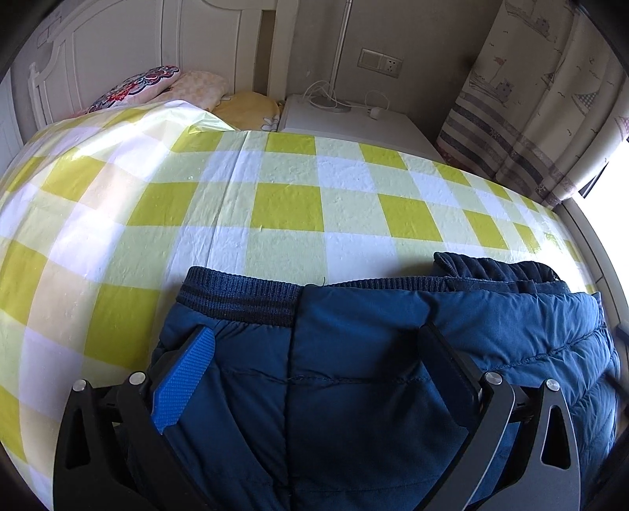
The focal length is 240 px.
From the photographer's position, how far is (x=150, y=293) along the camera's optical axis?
0.428ft

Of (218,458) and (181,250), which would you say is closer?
(218,458)

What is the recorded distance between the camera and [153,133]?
0.638ft

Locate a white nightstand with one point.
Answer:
[345, 122]

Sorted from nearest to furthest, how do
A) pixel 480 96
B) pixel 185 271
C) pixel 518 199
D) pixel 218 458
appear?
1. pixel 218 458
2. pixel 185 271
3. pixel 518 199
4. pixel 480 96

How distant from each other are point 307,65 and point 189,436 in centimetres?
99.7

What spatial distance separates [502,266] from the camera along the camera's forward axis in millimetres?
175

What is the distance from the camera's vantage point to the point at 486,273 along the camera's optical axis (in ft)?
0.546

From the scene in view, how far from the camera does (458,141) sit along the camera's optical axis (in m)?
0.658

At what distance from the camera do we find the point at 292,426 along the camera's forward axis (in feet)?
0.293

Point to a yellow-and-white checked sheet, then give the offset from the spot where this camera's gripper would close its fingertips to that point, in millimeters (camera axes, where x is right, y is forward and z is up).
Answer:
(287, 204), offset (-25, 67, 83)

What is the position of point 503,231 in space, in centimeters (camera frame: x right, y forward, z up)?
(24.8, 25.3, 4.1)

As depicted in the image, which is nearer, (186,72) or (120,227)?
(120,227)

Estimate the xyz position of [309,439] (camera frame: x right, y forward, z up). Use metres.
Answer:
(-0.003, 0.086, -0.078)

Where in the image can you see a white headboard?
(156, 52)

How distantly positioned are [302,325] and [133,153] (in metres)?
0.235

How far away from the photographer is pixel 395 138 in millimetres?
662

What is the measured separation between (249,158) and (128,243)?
14.4 centimetres

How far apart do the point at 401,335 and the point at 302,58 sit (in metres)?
0.947

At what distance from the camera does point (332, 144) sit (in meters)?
0.272
